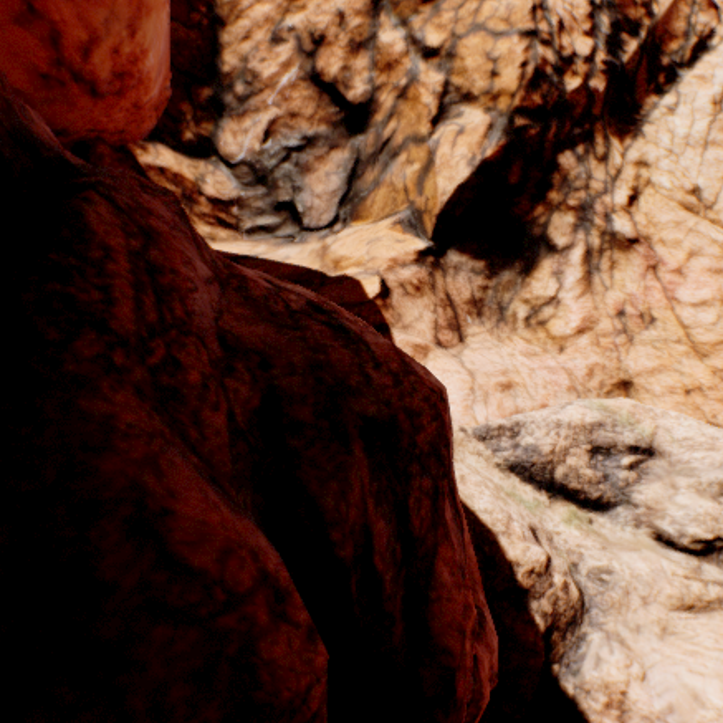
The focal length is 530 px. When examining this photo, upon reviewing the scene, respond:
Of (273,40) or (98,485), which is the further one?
(273,40)

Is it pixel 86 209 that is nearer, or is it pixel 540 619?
pixel 86 209

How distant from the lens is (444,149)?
44.7 ft

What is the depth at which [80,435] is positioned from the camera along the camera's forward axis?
72.9 inches

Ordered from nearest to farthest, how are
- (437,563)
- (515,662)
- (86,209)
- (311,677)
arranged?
1. (311,677)
2. (86,209)
3. (437,563)
4. (515,662)

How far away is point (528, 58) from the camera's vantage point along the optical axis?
43.6 feet

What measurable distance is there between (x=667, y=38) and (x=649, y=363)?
37.2ft

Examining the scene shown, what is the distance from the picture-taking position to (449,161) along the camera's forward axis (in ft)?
44.2

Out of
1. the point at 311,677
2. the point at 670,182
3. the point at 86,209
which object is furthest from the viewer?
the point at 670,182

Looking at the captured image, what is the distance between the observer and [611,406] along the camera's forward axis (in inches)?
296

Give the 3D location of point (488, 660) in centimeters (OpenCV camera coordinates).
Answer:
(93, 217, 364)

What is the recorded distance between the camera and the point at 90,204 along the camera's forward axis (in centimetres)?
272

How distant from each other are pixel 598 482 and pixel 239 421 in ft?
19.9

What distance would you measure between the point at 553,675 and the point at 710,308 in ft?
35.2

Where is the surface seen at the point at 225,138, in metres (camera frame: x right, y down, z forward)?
(-3.90, -6.50, 16.40)

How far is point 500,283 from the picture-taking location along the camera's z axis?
13.8 m

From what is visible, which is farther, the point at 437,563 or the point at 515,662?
the point at 515,662

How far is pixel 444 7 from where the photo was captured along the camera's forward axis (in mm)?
14545

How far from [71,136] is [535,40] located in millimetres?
11277

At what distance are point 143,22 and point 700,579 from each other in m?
9.21

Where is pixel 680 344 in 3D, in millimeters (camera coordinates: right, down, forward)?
(7602, -364, 12001)

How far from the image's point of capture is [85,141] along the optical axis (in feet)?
25.2

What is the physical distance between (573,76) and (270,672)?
15906 millimetres
